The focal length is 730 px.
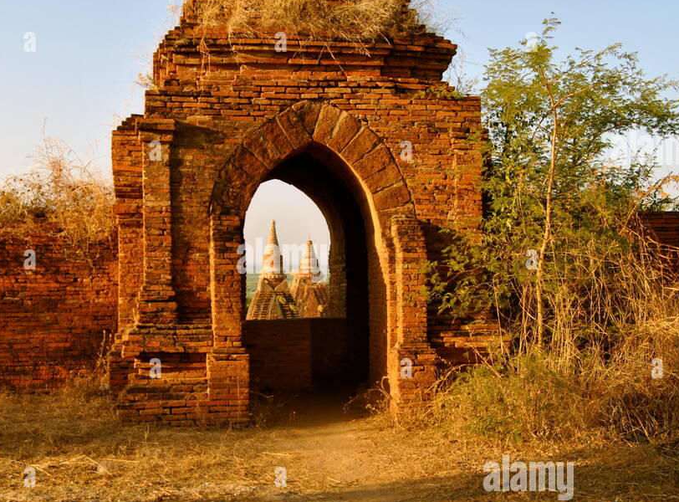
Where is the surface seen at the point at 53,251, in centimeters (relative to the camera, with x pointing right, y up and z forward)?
(-417, 0, 1038)

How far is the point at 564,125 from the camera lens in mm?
8866

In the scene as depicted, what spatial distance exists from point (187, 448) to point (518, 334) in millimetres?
4065

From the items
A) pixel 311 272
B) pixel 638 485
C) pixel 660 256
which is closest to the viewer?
pixel 638 485

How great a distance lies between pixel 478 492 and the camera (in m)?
6.04

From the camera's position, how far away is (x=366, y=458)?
292 inches

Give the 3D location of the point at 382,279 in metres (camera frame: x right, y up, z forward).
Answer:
(0.54, -0.36, 9.43)

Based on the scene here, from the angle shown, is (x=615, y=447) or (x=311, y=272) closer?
(x=615, y=447)

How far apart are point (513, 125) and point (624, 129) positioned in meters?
1.54

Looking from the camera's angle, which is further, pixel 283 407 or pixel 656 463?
pixel 283 407

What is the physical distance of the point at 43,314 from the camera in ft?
33.6

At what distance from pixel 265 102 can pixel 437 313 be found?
3406mm

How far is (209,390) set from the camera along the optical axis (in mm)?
8524

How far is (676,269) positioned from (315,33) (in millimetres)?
6211

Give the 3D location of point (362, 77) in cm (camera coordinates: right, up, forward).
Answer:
(28, 221, 956)

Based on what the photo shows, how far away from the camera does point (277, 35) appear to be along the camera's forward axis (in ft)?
30.9

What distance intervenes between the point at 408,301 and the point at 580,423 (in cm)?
253

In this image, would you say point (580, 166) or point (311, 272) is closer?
point (580, 166)

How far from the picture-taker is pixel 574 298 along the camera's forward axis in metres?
8.18

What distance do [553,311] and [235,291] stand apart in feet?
12.4

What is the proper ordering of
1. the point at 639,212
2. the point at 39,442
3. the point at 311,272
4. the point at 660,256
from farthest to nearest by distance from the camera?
the point at 311,272 > the point at 639,212 > the point at 660,256 > the point at 39,442

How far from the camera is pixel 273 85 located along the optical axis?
30.5ft

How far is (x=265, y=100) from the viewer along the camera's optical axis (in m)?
9.25
